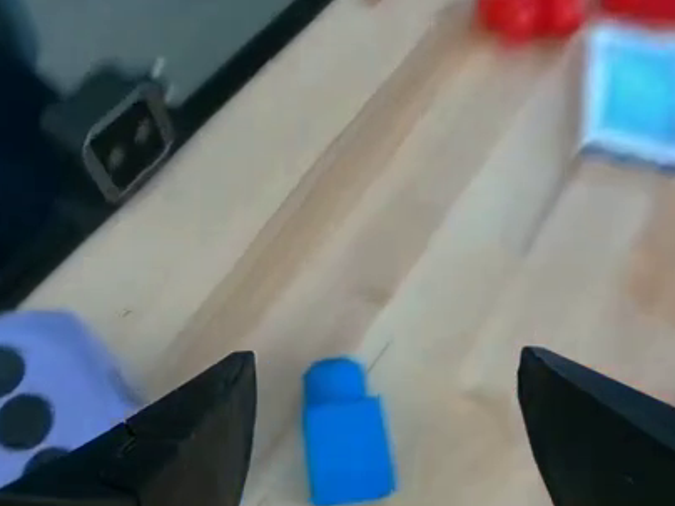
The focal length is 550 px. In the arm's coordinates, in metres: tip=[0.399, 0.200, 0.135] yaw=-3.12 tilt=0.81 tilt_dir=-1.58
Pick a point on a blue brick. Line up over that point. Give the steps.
Blue brick: pixel (350, 433)
Spot straight below the gripper: (365, 464)
Gap right in the picture ≈ -0.006 m
Gap up in the picture ≈ 0.011 m
Picture right, in the arm's axes = (cos(yaw), sin(yaw)) = (cos(-3.12), sin(-3.12)) = (-1.000, -0.022)
Picture up, in the arm's axes = (-sin(yaw), cos(yaw)) = (0.022, -1.000)
Move = gap right · picture right + gap up · picture up = -0.006 · (-1.000, -0.022) + 0.011 · (0.022, -1.000) = (0.006, -0.011) m
Target = tip + move = (0.399, 0.200) + (0.006, -0.011) = (0.405, 0.189) m
Distance to move = √(0.006² + (-0.011)²) = 0.013 m
Lined up before moving (within 0.02 m)? 0.013 < 0.02, so yes
